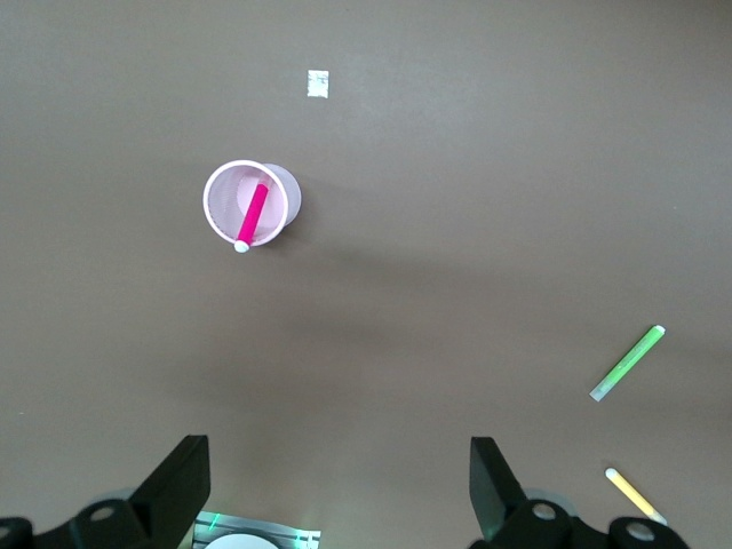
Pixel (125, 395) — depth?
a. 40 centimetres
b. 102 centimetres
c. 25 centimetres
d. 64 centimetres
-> d
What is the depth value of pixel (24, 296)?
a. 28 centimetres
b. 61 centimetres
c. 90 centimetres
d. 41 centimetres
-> b
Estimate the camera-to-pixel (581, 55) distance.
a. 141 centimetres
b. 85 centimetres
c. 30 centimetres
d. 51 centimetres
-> d
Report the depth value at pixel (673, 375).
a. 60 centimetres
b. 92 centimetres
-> a
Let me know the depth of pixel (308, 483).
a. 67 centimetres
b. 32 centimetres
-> a
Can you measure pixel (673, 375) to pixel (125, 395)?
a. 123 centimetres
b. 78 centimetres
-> b
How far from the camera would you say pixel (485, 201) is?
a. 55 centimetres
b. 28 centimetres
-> a
